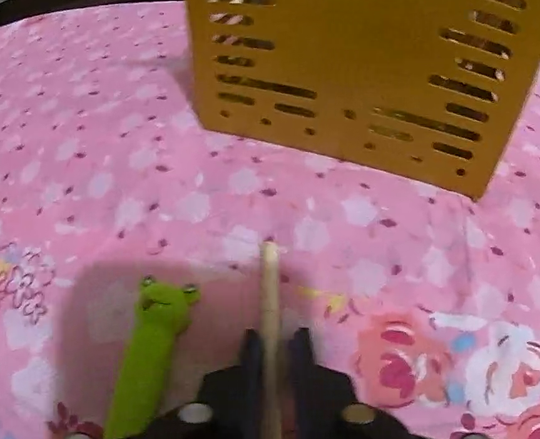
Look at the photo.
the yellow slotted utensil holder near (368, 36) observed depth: 0.135m.
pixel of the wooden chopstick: (271, 292)
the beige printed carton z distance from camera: No beige printed carton in this image.
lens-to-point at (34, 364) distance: 0.118m.
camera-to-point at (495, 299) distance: 0.132m.
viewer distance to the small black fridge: Not in the image.
